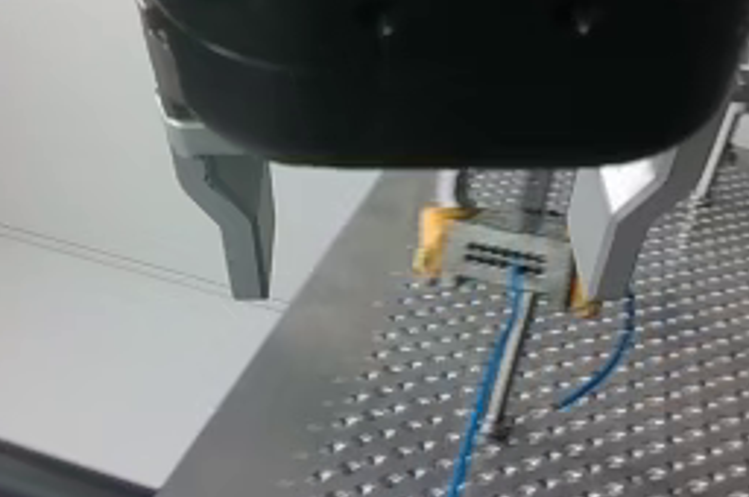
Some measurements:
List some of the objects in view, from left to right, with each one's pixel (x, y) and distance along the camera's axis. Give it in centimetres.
metal rod: [495, 425], 44.8 cm
metal rod: [700, 194], 74.1 cm

